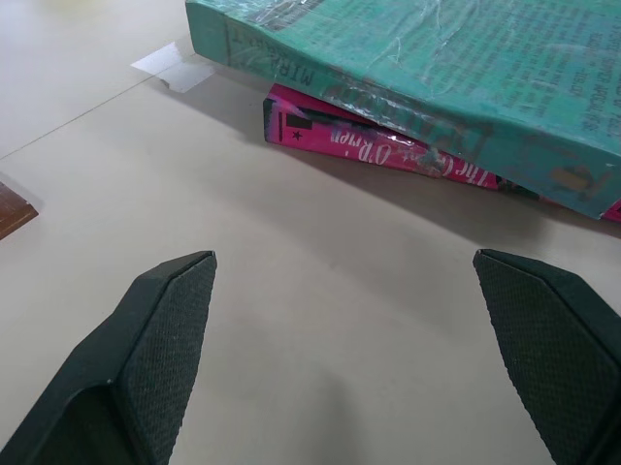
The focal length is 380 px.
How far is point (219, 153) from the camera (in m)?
0.208
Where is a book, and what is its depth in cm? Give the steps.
Position in the image: (298, 121)
Endpoints: (264, 110), (508, 191)
Apparent size = √((508 − 264)² + (191 − 110)²) = 257 px
Actual size ≈ 13.6 cm
Depth = focal length × actual size / apparent size = 380 × 13.6 / 257 = 20.1 cm
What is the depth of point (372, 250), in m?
0.172
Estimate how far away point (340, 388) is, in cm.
13.4
